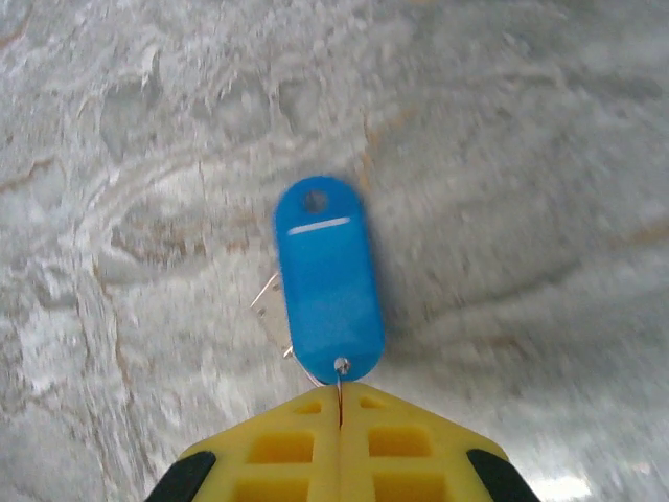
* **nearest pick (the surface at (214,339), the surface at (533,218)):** The surface at (533,218).
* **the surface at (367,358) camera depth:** 0.09 metres.
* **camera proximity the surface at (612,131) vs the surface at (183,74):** The surface at (612,131).
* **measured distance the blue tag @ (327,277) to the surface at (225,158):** 0.05 metres.
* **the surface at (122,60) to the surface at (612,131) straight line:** 0.13 metres.
